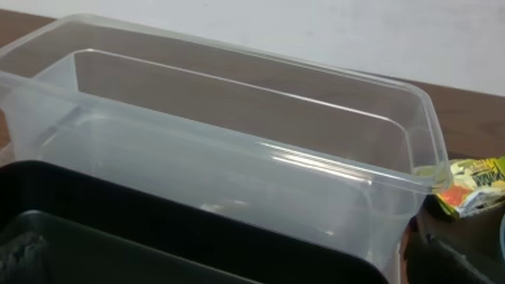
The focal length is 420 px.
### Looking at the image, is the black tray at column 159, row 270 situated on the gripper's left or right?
left

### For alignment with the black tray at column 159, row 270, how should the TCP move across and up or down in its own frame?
left 4.5 cm and down 15.3 cm

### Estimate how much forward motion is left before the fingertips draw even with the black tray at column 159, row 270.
13.4 cm

